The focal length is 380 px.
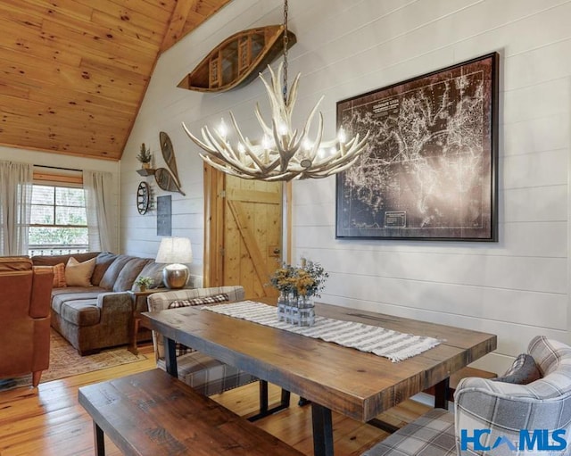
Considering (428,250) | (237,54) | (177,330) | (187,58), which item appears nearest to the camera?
(177,330)

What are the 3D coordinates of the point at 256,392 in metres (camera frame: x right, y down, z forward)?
(-0.23, 1.30, 3.00)

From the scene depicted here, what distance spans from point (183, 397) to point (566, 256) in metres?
2.02

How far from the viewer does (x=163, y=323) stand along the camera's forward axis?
2.09 meters

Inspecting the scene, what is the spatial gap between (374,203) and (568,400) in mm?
1852

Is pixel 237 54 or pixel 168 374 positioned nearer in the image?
pixel 168 374

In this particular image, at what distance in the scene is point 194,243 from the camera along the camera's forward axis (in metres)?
4.48

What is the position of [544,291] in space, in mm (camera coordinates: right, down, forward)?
(1337, 327, 1957)

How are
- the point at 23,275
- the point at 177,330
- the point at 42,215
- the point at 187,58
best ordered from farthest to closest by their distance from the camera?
the point at 42,215, the point at 187,58, the point at 23,275, the point at 177,330

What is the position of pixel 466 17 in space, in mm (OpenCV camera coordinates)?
(1082, -1261, 2271)

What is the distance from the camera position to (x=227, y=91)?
3955mm

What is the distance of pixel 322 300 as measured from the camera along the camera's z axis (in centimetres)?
313

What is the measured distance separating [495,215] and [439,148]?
20.7 inches

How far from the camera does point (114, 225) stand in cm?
648

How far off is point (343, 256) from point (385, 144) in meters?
0.91

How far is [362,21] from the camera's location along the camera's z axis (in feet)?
9.26

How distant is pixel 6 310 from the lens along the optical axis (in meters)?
2.86

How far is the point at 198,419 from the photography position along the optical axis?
1.66 m

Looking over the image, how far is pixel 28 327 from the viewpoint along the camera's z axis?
298 centimetres

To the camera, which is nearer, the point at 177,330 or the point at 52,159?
the point at 177,330

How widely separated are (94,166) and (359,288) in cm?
536

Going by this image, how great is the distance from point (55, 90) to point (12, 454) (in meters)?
4.63

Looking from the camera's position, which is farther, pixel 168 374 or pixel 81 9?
pixel 81 9
